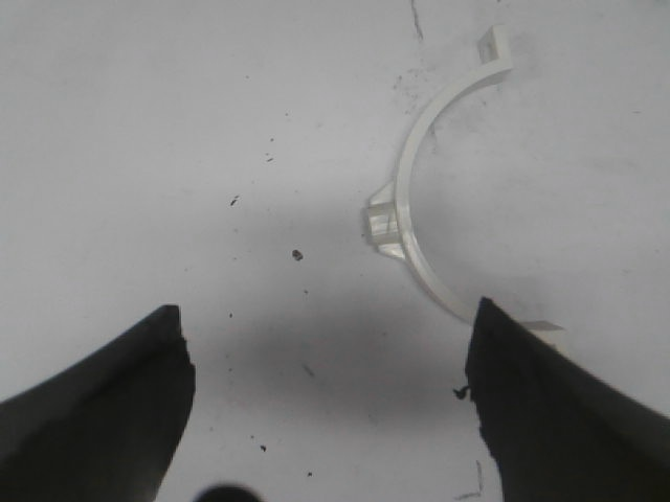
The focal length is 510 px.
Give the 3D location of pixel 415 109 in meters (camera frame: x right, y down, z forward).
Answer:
(0.037, -0.055, 0.237)

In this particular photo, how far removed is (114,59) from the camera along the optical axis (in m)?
0.237

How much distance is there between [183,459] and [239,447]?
0.025 metres

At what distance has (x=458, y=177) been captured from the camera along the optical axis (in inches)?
9.28

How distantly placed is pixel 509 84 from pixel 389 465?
181mm

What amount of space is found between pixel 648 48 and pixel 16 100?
0.292 meters

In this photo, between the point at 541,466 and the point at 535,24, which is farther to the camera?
the point at 535,24

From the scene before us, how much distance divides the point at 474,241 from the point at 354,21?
116 mm

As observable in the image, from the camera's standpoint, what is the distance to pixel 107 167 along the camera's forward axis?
0.235 metres

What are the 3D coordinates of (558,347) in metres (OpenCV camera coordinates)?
(0.099, 0.053, 0.230)

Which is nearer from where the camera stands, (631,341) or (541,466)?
(541,466)

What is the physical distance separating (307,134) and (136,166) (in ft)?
0.259

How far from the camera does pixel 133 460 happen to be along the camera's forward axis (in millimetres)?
92

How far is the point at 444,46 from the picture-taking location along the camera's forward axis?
23.9cm

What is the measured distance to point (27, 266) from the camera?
0.232m

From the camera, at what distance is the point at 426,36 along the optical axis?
23.9 centimetres

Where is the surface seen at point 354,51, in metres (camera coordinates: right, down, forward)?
(0.009, -0.082, 0.239)

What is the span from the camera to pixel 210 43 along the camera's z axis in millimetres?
238

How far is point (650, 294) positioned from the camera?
0.234 meters

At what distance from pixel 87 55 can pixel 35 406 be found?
0.206 meters
